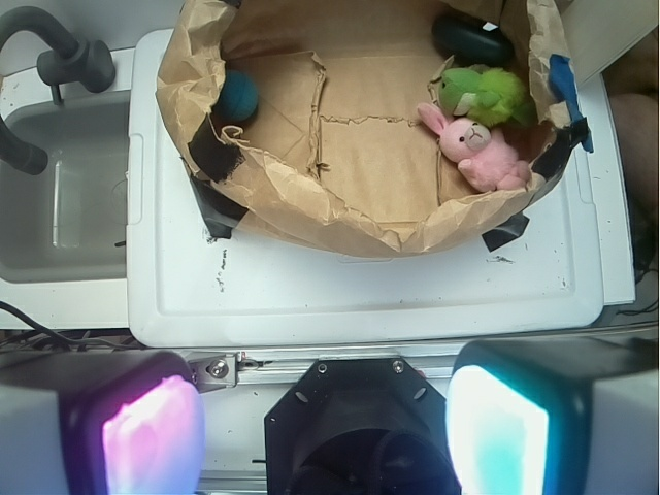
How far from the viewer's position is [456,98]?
25.4cm

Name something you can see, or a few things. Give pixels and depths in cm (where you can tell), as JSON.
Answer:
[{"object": "paper bag", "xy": [308, 195], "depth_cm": 16.9}, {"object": "black base mount", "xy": [357, 423]}]

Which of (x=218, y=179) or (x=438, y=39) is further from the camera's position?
(x=438, y=39)

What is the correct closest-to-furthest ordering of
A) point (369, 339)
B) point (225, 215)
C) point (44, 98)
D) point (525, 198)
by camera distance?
point (525, 198)
point (225, 215)
point (369, 339)
point (44, 98)

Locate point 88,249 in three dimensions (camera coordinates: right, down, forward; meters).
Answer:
(-0.264, -0.004, 0.386)

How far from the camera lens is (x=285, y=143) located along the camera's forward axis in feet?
0.97

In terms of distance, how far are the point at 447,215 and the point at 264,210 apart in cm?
9.4

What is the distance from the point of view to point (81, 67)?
304 mm

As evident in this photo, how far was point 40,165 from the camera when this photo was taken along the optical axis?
14.76 inches

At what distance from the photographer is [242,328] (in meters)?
0.29

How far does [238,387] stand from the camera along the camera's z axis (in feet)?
0.93

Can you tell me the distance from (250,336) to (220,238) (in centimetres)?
8.8

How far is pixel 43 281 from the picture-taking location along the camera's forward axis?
31.9 centimetres

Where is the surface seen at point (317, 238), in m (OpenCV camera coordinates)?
(0.002, -0.007, 0.183)

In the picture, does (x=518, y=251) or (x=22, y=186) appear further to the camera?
(x=22, y=186)

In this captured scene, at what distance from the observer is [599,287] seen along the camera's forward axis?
0.28 meters

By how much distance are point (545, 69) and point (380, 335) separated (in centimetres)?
21.7

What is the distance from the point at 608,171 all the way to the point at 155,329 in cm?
43.0
